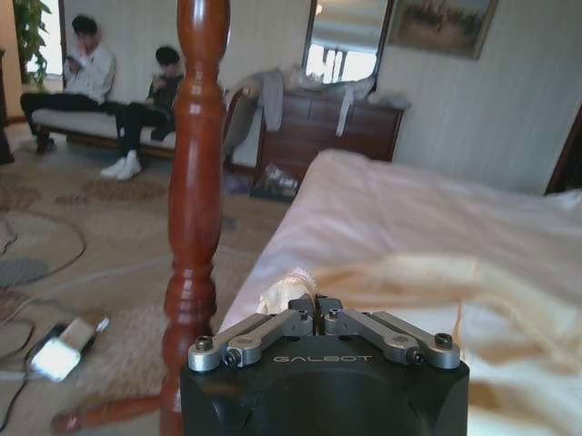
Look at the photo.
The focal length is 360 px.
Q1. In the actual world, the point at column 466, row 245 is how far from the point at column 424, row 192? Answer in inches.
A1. 20.2

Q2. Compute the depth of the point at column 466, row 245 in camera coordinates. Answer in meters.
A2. 0.734

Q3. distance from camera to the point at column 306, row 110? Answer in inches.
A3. 119.0

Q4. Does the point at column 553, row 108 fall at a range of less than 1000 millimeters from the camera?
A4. No

